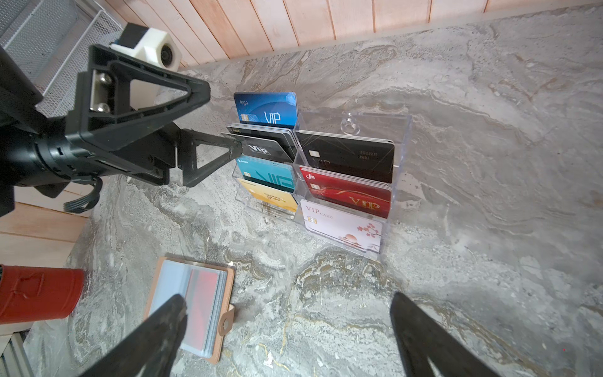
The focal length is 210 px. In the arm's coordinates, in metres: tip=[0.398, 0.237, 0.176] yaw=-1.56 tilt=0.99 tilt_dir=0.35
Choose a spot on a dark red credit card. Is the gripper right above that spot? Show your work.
Dark red credit card: pixel (202, 291)
Spot straight below the gripper: (351, 296)
Error right in the picture ≈ -0.201 m
Error up in the picture ≈ 0.005 m
Picture right, in the arm's axes = (cos(yaw), sin(yaw)) = (cos(-1.56), sin(-1.56)) = (0.011, -1.000)
Picture up, in the arm's axes = (-sin(yaw), cos(yaw)) = (1.000, 0.011)
Move = error right × picture right + error up × picture up = -0.201 × (0.011, -1.000) + 0.005 × (1.000, 0.011) = (0.003, 0.201) m
New position = tip + move = (0.398, 0.237) + (0.003, 0.201) = (0.401, 0.438) m
Distance to move = √(0.003² + 0.201²) = 0.201 m
Lined up (within 0.02 m)? 0.201 ≥ 0.02, so no
